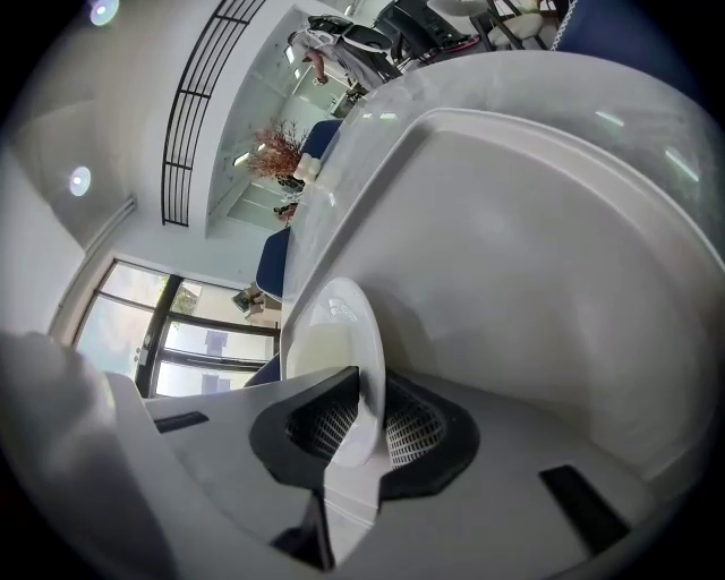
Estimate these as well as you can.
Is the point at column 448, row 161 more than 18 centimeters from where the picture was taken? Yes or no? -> no
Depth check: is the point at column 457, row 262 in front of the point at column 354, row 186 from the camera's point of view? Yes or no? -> yes
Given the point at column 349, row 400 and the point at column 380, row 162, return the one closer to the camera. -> the point at column 349, row 400
